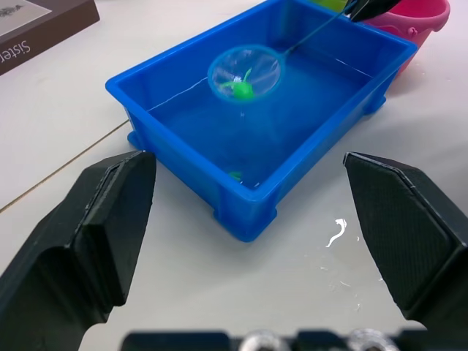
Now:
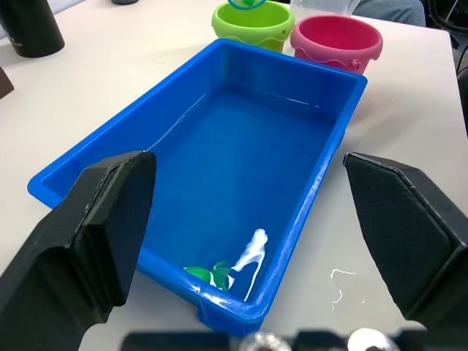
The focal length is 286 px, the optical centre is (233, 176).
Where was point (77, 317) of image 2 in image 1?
on the gripper
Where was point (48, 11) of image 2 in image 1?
out of view
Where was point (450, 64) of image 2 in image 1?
out of view
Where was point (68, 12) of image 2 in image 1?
out of view
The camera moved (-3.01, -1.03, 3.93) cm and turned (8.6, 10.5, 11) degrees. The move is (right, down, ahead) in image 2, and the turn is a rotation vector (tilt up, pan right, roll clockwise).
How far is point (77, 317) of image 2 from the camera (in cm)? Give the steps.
In image 1: it moves with the camera, so can't triangulate
Depth by eye ≈ 6.1 cm
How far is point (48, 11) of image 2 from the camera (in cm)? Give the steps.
In image 1: out of view, so can't triangulate
Depth by eye ≈ 47.4 cm
